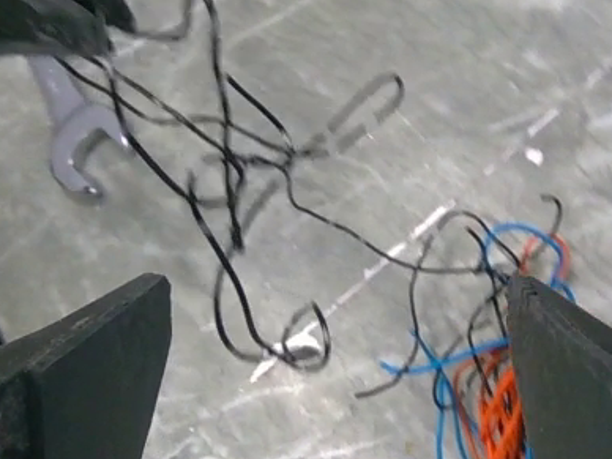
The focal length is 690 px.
Prompt: Find out if the spot at (409, 145) is farther than 10 cm from the camera
a) No
b) Yes
Response: b

Prompt: Find out if the spot at (54, 303) is farther than 16 cm from the camera
a) Yes
b) No
Response: a

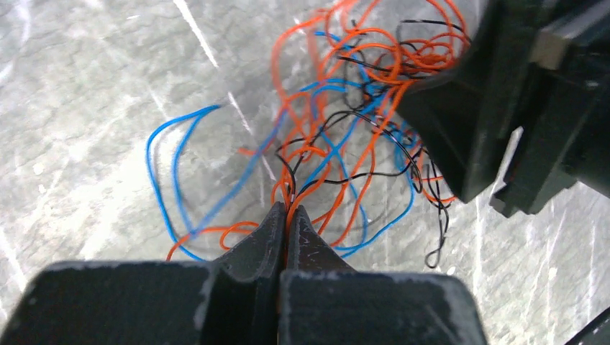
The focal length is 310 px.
Prompt: Find out if the spot at (570, 319) is farther than 60 cm from the camera
a) Yes
b) No
Response: b

Prompt: Find out if the spot at (313, 72) is farther than 10 cm from the camera
a) Yes
b) No
Response: a

